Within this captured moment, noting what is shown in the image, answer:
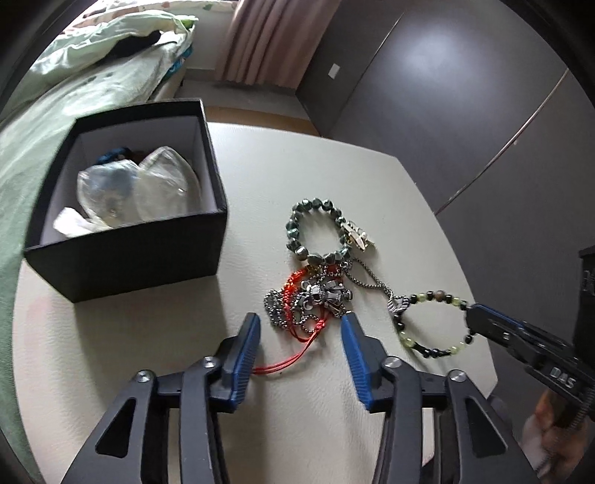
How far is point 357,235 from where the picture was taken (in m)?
0.185

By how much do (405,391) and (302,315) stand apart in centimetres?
9.0

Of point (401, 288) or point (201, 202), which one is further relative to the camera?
point (401, 288)

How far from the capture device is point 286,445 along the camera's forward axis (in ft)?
0.319

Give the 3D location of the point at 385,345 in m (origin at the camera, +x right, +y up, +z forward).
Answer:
(0.065, -0.065, 0.155)

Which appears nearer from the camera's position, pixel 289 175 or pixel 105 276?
pixel 105 276

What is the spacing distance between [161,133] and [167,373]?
165 mm

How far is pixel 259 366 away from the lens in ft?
0.390

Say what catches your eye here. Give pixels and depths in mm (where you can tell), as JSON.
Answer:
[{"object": "cream table", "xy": [282, 155], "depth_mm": 220}, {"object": "black box", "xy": [148, 256], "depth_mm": 90}, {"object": "crumpled clear plastic bag", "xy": [137, 190]}, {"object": "white butterfly charm", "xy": [356, 233], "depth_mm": 187}, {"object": "dark green bead bracelet", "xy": [298, 227]}]

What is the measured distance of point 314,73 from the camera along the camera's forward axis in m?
1.144

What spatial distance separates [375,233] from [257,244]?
0.380 feet

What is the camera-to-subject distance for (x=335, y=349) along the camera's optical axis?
141 mm

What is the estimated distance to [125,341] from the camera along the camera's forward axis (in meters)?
0.094

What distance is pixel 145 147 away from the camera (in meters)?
0.134

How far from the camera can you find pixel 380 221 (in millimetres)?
224

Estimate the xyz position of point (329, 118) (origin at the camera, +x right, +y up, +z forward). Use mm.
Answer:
(165, 765, 1075)

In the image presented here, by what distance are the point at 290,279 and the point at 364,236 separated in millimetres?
81

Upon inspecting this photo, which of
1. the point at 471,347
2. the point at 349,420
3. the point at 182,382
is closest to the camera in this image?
the point at 182,382
